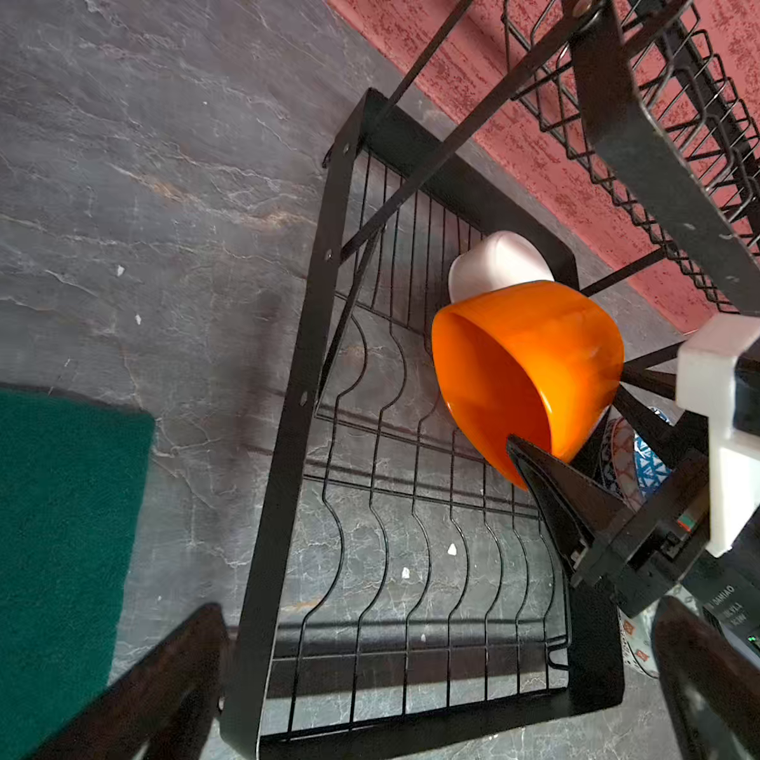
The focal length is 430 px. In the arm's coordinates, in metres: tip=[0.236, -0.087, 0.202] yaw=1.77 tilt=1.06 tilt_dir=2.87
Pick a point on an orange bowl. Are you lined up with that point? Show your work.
Orange bowl: pixel (534, 369)
Going straight down, the gripper lands at: (206, 602)
Error right in the image ≈ 0.091 m
Error up in the image ≈ 0.098 m
Image right, in the arm's axes = (cos(yaw), sin(yaw)) = (cos(1.77), sin(1.77)) = (-0.198, 0.980)
Image up, in the arm's axes = (-sin(yaw), cos(yaw)) = (-0.980, -0.198)
Move = error right × image right + error up × image up = 0.091 × (-0.198, 0.980) + 0.098 × (-0.980, -0.198) = (-0.114, 0.070) m
Goal = tip + move = (0.236, -0.087) + (-0.114, 0.070) = (0.122, -0.017) m
Length of the move = √((-0.114)² + 0.070²) = 0.134 m
Lined up (within 0.02 m)? 0.134 ≥ 0.02, so no
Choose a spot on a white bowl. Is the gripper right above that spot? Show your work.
White bowl: pixel (494, 261)
Going straight down, the gripper lands at: (206, 602)
Error right in the image ≈ 0.159 m
Error up in the image ≈ 0.243 m
Image right, in the arm's axes = (cos(yaw), sin(yaw)) = (cos(1.77), sin(1.77)) = (-0.198, 0.980)
Image up, in the arm's axes = (-sin(yaw), cos(yaw)) = (-0.980, -0.198)
Move = error right × image right + error up × image up = 0.159 × (-0.198, 0.980) + 0.243 × (-0.980, -0.198) = (-0.270, 0.108) m
Goal = tip + move = (0.236, -0.087) + (-0.270, 0.108) = (-0.034, 0.021) m
Length of the move = √((-0.270)² + 0.108²) = 0.291 m
Lined up (within 0.02 m)? 0.291 ≥ 0.02, so no
